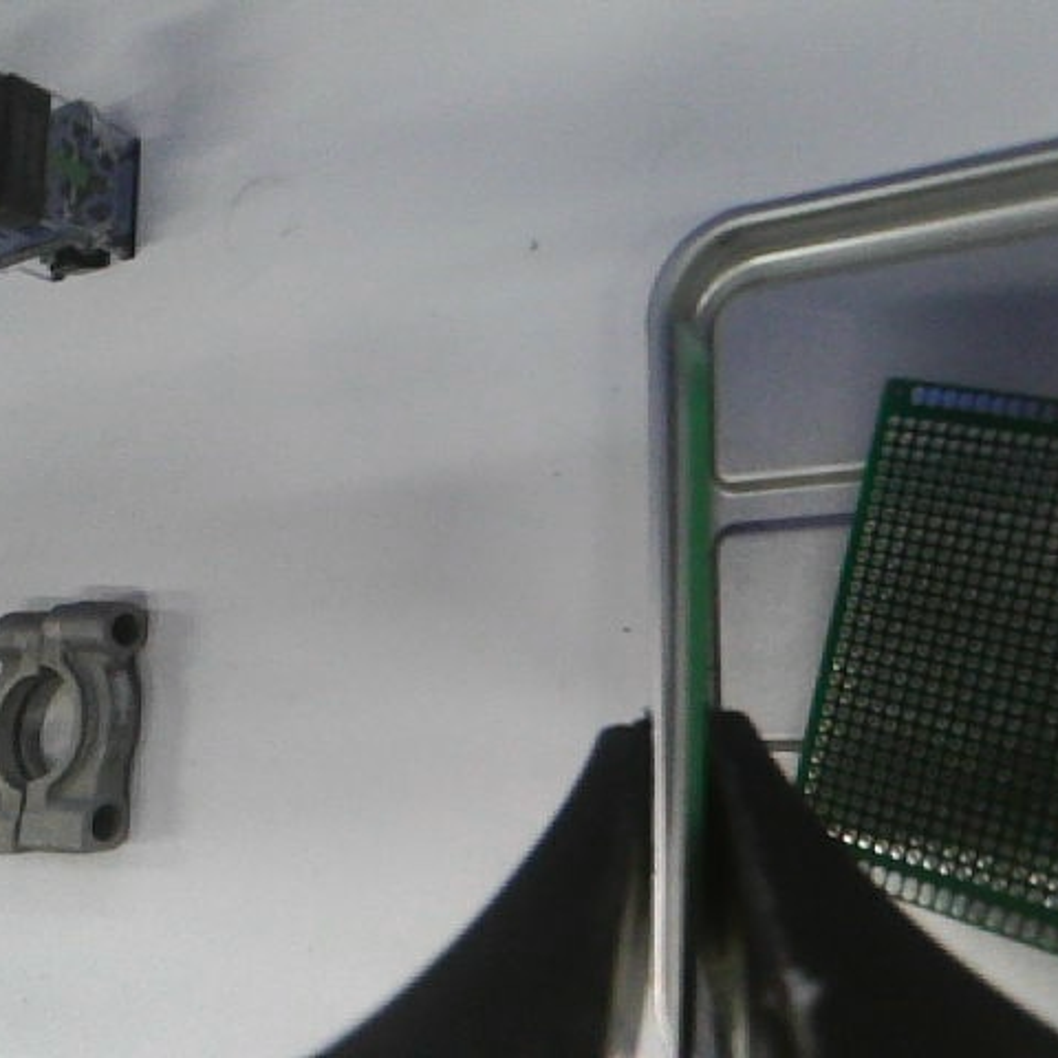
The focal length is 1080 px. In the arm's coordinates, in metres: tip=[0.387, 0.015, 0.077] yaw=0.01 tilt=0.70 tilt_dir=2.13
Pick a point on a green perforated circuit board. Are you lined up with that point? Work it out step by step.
Green perforated circuit board: pixel (1021, 739)
Going straight down, the gripper lands at: (844, 781)
Error right in the image ≈ 0.028 m
Error up in the image ≈ 0.006 m
Image right, in the arm's axes = (cos(yaw), sin(yaw)) = (cos(0.01), sin(0.01)) = (1.000, 0.010)
Image up, in the arm's axes = (-sin(yaw), cos(yaw)) = (-0.010, 1.000)
Move = error right × image right + error up × image up = 0.028 × (1.000, 0.010) + 0.006 × (-0.010, 1.000) = (0.028, 0.006) m
New position = tip + move = (0.387, 0.015) + (0.028, 0.006) = (0.415, 0.021) m
Distance to move = √(0.028² + 0.006²) = 0.029 m
Lined up (within 0.02 m)? 0.029 ≥ 0.02, so no
